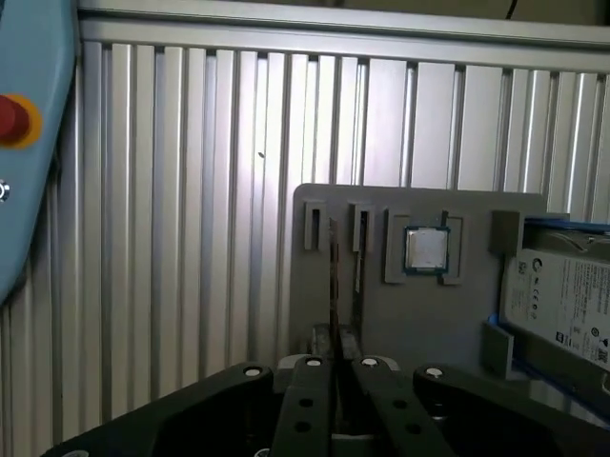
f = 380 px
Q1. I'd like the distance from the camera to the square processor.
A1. About 29.0 centimetres from the camera.

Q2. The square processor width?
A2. Somewhere near 3.4 centimetres.

